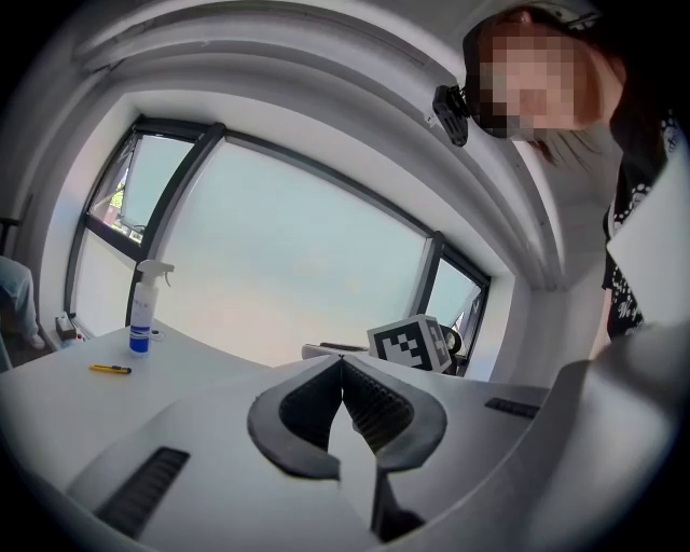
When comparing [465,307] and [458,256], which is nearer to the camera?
[458,256]

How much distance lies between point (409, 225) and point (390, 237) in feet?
0.551

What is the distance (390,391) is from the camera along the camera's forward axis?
61 mm

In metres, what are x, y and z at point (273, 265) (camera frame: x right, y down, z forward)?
(-0.376, -0.053, 0.822)

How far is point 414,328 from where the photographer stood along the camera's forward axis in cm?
15.9

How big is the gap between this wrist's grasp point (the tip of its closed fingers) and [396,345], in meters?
0.070

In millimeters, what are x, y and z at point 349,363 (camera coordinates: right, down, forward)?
(4, 53, 90)

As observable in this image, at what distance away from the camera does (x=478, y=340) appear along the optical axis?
3.929 ft

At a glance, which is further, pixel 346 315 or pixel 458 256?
pixel 458 256

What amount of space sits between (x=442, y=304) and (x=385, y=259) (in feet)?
2.263

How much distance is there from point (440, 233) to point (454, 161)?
0.502 metres

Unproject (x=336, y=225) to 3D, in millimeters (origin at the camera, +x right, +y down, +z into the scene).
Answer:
(-41, -293, 927)

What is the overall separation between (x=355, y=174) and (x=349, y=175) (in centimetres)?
4.2

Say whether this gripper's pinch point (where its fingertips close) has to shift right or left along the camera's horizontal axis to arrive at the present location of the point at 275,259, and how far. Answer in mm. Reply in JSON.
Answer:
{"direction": "left", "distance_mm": 373}

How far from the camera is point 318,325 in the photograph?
2.954ft

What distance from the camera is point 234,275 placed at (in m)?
0.759

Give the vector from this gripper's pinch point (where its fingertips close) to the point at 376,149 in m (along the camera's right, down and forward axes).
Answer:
(0.140, -0.623, 0.505)

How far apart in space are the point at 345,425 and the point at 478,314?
157.5 cm

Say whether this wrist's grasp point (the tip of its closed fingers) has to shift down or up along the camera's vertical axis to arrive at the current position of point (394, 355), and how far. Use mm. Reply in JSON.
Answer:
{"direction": "down", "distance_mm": 29}

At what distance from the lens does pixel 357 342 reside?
3.192 ft

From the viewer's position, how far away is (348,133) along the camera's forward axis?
0.575 metres

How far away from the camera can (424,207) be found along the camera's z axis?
867mm

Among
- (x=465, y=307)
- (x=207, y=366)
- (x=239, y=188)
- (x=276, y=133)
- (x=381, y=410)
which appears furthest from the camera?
(x=465, y=307)

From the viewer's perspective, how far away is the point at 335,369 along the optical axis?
0.298ft

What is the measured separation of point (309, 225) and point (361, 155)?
45.5cm

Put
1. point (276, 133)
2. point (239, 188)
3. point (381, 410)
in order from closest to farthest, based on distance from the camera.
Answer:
point (381, 410), point (276, 133), point (239, 188)

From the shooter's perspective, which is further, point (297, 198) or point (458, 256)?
point (458, 256)
